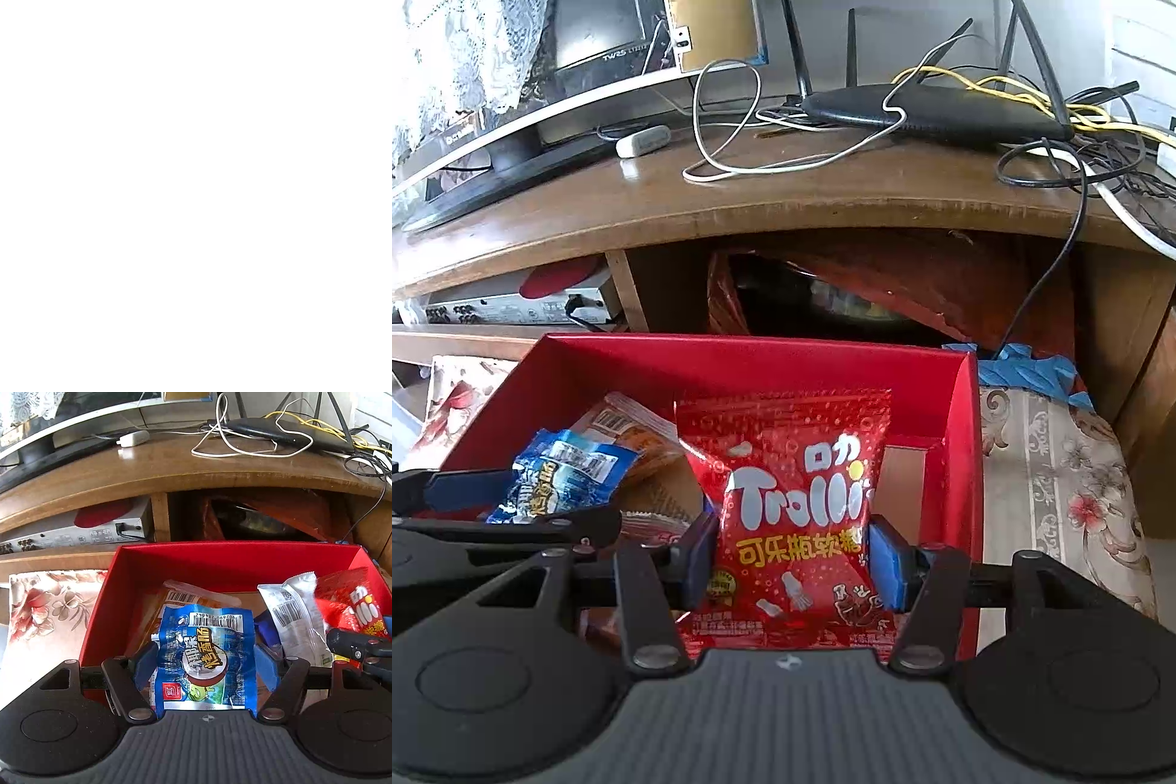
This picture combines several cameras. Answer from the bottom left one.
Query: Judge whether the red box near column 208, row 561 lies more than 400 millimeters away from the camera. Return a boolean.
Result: false
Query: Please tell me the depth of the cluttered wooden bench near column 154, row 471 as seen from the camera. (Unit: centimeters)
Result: 22.0 centimeters
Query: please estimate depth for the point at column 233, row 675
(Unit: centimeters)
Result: 13.0 centimeters
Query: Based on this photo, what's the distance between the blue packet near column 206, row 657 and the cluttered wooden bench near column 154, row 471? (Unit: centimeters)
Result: 19.7 centimeters
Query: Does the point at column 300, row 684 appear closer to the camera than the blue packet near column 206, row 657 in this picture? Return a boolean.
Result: true
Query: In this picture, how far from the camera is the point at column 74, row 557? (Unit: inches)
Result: 10.2 inches
